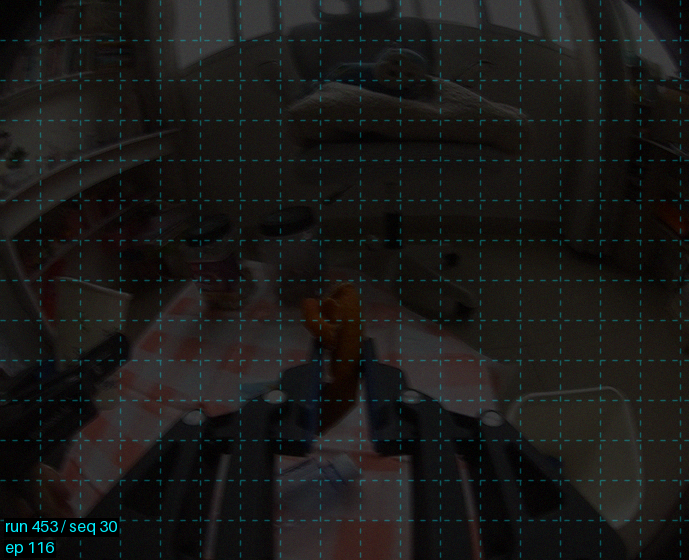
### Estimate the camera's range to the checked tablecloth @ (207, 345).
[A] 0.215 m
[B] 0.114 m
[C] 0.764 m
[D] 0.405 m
D

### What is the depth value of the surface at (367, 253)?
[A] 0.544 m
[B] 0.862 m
B

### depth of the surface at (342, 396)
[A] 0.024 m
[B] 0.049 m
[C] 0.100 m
C

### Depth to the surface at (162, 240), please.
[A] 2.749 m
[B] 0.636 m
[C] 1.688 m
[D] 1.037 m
D

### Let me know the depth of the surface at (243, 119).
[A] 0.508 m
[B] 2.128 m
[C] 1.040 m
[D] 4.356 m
C

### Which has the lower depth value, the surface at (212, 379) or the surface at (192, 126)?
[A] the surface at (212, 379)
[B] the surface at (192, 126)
A

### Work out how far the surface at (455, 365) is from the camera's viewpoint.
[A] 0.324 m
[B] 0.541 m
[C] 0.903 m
A

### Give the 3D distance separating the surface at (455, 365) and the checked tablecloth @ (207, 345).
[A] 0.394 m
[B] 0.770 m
A

